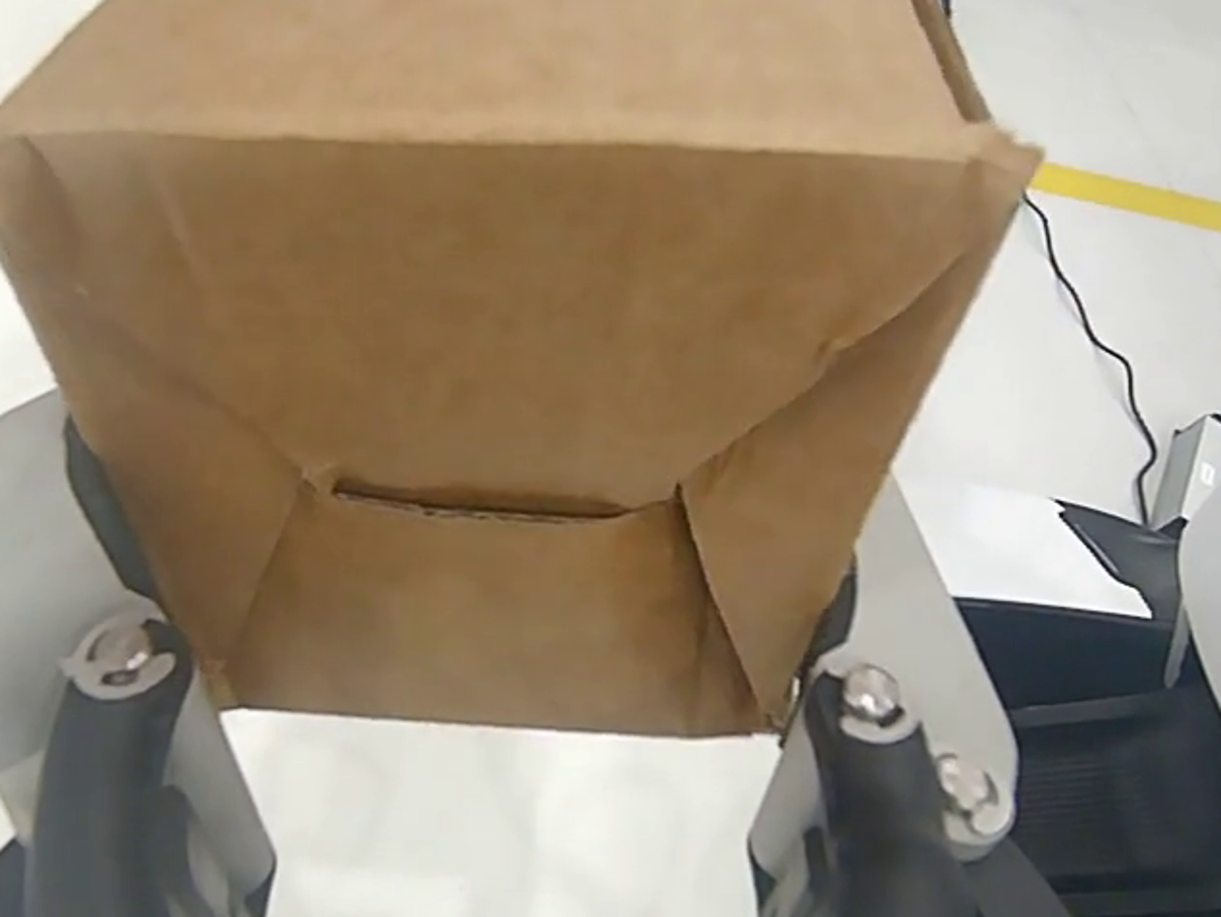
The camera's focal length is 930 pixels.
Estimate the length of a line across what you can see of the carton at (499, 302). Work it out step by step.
Physical span: about 8.1 cm
Endpoints: (26, 317), (979, 288)
Span in the image = sqrt((979 - 26)^2 + (317 - 288)^2) = 953 px
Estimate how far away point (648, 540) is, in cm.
10.0
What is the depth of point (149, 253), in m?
0.075
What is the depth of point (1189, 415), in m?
1.508
